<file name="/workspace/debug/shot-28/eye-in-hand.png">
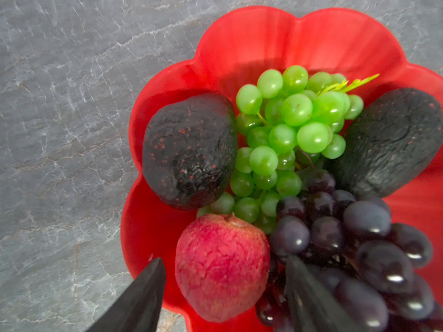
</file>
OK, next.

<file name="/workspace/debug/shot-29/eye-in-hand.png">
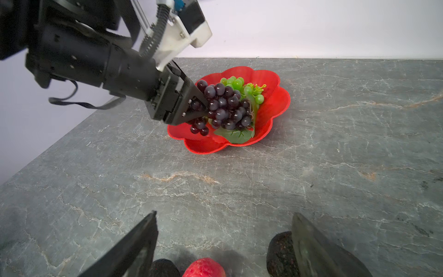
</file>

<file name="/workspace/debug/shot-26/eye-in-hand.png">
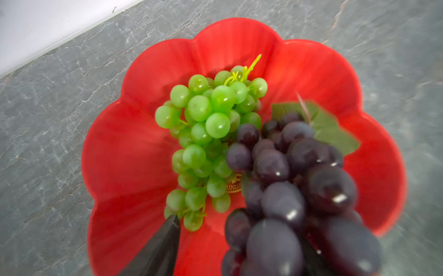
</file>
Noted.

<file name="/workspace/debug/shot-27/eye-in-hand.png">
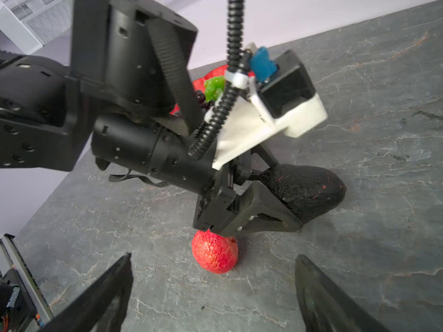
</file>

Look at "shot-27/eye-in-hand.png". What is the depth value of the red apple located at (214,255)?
It's about 0.203 meters away.
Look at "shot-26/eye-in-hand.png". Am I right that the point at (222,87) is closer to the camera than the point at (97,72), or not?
Yep.
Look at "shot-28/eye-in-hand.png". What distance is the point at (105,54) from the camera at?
0.193 meters.
